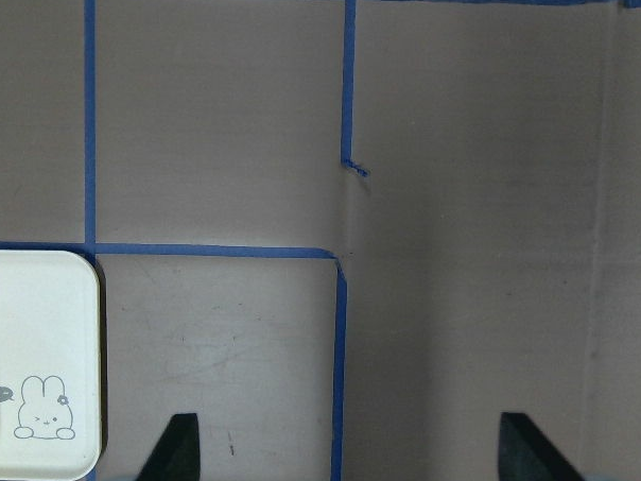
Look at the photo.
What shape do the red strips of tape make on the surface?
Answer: The tape is blue, forming a grid.
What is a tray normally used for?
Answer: A tray is normally used for holding or carrying items.
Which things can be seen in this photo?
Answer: A white tray with a bunny drawing, strips of blue tape on a grey-brown surface, and two dark gripper fingers are in view.
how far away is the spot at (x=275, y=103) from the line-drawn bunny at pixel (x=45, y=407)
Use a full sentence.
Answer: The straight-line distance between the line-drawn bunny at pixel (x=45, y=407) and the spot at (x=275, y=103) is 0.367 meters.
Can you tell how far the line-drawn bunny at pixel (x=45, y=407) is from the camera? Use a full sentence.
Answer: By my estimate, the line-drawn bunny at pixel (x=45, y=407) is 0.472 meters from the camera.
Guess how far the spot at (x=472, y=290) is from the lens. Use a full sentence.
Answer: From the viewpoint of this photo, the spot at (x=472, y=290) is 0.471 meters away.
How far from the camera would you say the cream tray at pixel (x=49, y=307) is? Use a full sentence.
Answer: The depth at the cream tray at pixel (x=49, y=307) is 0.467 meters.
